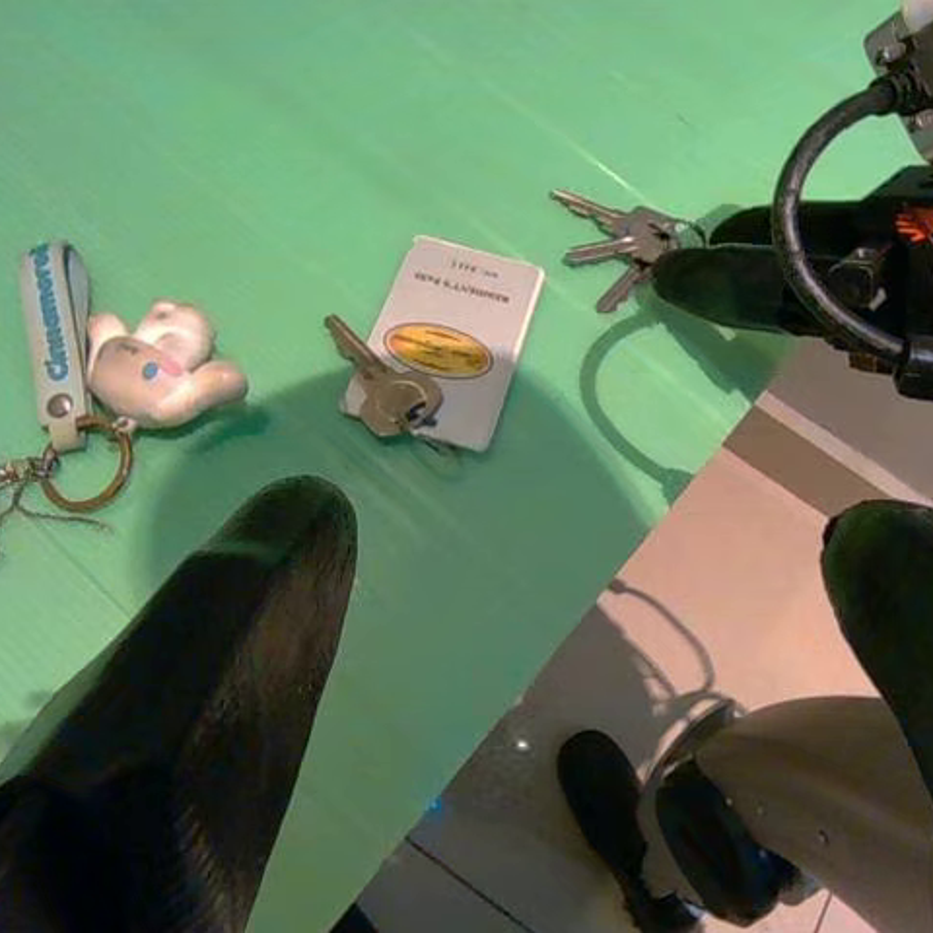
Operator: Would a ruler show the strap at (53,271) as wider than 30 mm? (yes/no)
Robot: No.
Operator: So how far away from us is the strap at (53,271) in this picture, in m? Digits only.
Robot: 0.237
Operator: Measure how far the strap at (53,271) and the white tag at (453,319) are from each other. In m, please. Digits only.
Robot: 0.124
